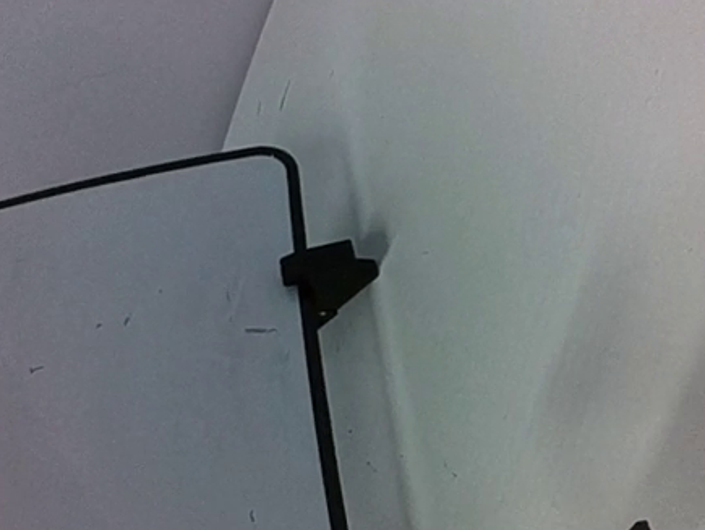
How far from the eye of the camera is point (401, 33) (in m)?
0.264

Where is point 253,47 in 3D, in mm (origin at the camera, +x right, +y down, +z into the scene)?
(-107, -229, 556)

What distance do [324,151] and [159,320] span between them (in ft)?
0.468

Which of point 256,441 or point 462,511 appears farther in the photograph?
point 256,441

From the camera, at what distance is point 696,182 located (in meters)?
0.114

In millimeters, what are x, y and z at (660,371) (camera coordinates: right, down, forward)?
(71, 24, 113)

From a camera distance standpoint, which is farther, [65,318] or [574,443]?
[65,318]

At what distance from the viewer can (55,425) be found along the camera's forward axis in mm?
200

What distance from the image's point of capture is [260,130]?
0.451m

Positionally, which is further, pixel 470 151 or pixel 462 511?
pixel 470 151

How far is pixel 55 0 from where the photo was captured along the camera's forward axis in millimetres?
458

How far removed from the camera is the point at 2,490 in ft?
0.613

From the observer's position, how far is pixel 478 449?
161 mm

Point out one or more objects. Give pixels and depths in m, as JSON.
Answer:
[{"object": "whiteboard", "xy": [111, 391], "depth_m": 0.206}]

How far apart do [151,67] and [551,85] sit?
46.4cm

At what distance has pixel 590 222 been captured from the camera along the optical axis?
142 millimetres

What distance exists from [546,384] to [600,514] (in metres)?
0.039

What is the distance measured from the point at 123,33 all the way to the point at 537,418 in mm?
527
